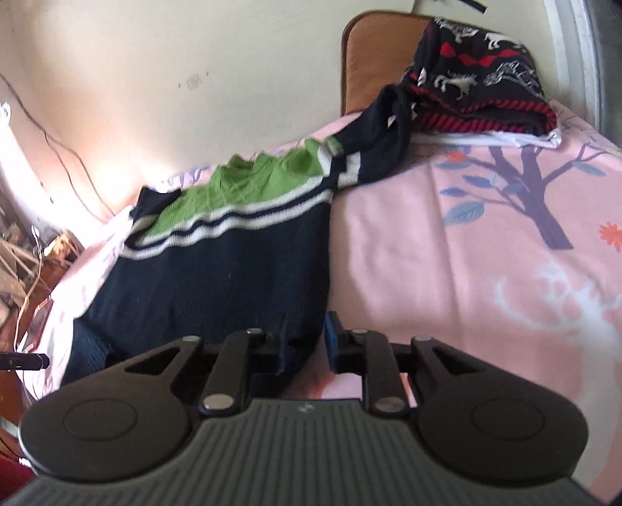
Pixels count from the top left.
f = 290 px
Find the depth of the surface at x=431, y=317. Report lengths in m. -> 0.147 m.
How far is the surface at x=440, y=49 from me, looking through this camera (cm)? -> 26.0 cm.
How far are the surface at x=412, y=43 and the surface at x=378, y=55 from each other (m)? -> 0.058 m.
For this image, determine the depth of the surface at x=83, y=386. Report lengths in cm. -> 5.1 cm.
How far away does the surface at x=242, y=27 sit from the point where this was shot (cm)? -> 36.8 cm.
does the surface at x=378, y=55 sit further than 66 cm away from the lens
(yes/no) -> No.
